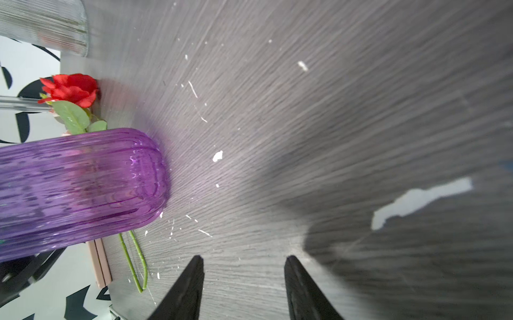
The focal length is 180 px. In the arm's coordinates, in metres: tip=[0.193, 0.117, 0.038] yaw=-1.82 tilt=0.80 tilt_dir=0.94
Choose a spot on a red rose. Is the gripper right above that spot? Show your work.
Red rose: at (73, 88)
Spot straight below the gripper: (274, 241)
Gap right in the picture ≈ -0.349 m
Gap up in the picture ≈ 0.120 m
Picture right, in the arm's axes = (cos(yaw), sin(yaw)) = (cos(-1.82), sin(-1.82)) = (-0.247, -0.969)
Picture up, in the arm's axes = (-sin(yaw), cos(yaw)) = (0.969, -0.247)
Move = gap right · picture right + gap up · picture up = -0.349 · (-0.247, -0.969) + 0.120 · (0.969, -0.247) = (0.202, 0.309) m
Goal = tip + move = (0.193, 0.117) + (0.202, 0.309) = (0.395, 0.426) m
Distance to move = √(0.202² + 0.309²) = 0.369 m
Lined up (within 0.02 m)? 0.369 ≥ 0.02, so no
